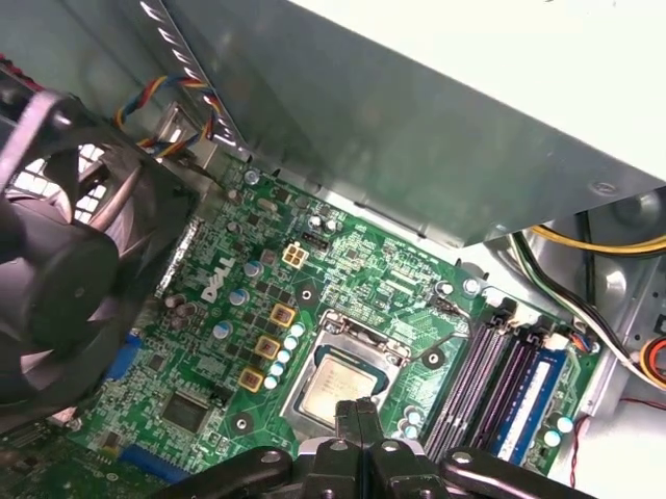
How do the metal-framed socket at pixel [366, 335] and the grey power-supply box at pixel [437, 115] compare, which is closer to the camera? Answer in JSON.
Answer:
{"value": "grey power-supply box"}
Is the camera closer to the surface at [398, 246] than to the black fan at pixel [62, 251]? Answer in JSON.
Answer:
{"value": false}
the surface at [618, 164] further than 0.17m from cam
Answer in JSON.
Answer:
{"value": false}
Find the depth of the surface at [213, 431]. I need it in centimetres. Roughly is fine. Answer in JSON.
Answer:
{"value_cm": 21}
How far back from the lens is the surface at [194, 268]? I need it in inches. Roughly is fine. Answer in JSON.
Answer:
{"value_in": 9}
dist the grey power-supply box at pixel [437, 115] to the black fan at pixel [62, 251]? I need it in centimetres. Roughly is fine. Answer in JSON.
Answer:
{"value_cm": 11}
